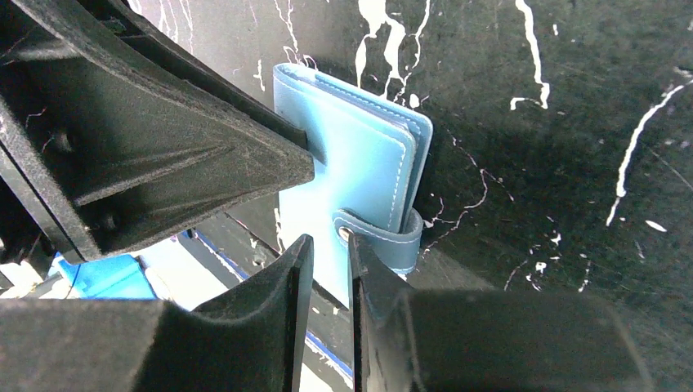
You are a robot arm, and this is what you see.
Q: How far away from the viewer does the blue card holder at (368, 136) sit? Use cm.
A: 12.5 centimetres
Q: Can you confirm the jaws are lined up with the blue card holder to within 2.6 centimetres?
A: no
